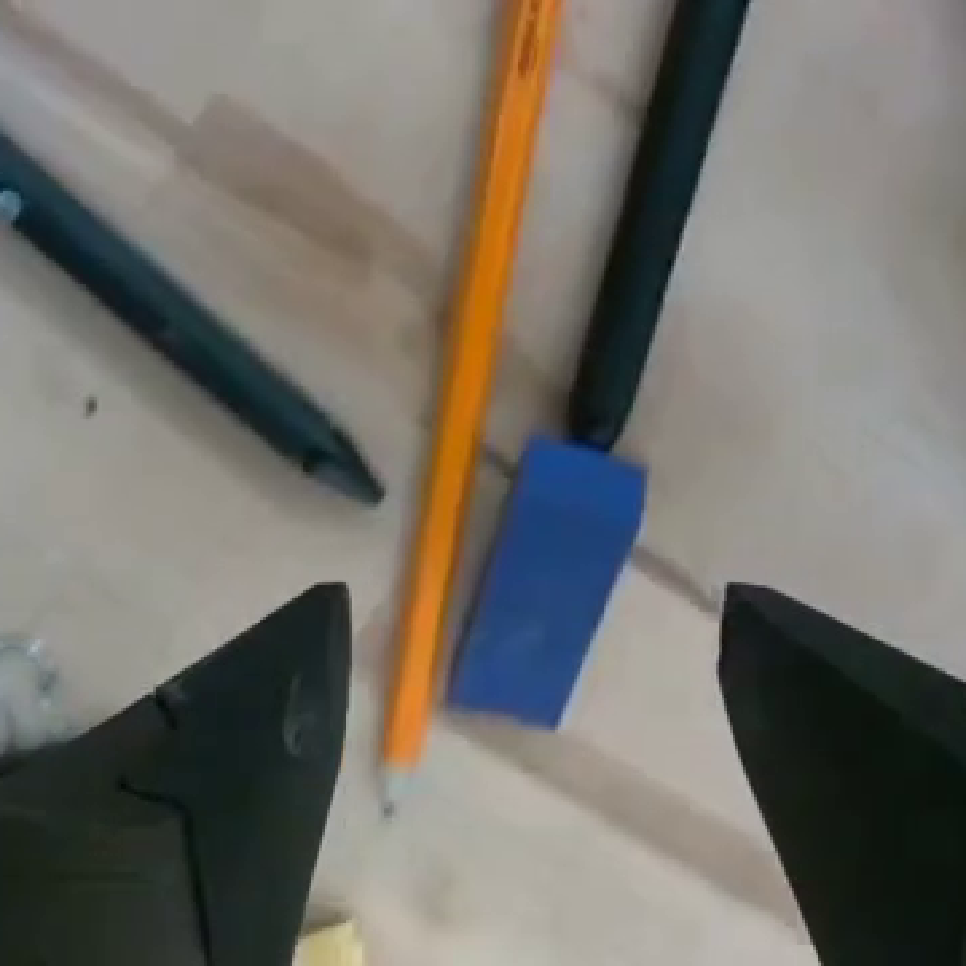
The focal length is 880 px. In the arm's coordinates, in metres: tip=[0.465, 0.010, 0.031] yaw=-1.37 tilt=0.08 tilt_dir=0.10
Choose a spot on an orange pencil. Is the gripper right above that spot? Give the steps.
Orange pencil: pixel (478, 304)
Spot straight below the gripper: (534, 532)
Offset right in the image ≈ -0.010 m
Offset up in the image ≈ 0.038 m
Image right, in the arm's axes = (cos(yaw), sin(yaw)) = (cos(-1.37), sin(-1.37)) = (0.199, -0.980)
Image up, in the arm's axes = (-sin(yaw), cos(yaw)) = (0.980, 0.199)
Move = offset right × image right + offset up × image up = -0.010 × (0.199, -0.980) + 0.038 × (0.980, 0.199) = (0.035, 0.017) m
New position = tip + move = (0.465, 0.010) + (0.035, 0.017) = (0.500, 0.027) m
Length of the move = √(0.035² + 0.017²) = 0.039 m
Lined up (within 0.02 m)? 0.039 ≥ 0.02, so no
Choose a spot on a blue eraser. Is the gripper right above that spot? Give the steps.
Blue eraser: pixel (578, 492)
Spot straight below the gripper: (534, 532)
Offset right in the image ≈ 0.007 m
Offset up in the image ≈ 0.007 m
Image right, in the arm's axes = (cos(yaw), sin(yaw)) = (cos(-1.37), sin(-1.37)) = (0.199, -0.980)
Image up, in the arm's axes = (-sin(yaw), cos(yaw)) = (0.980, 0.199)
Move = offset right × image right + offset up × image up = 0.007 × (0.199, -0.980) + 0.007 × (0.980, 0.199) = (0.008, -0.005) m
New position = tip + move = (0.465, 0.010) + (0.008, -0.005) = (0.473, 0.005) m
Length of the move = √(0.008² + (-0.005)²) = 0.009 m
Lined up (within 0.02 m)? 0.009 < 0.02, so yes
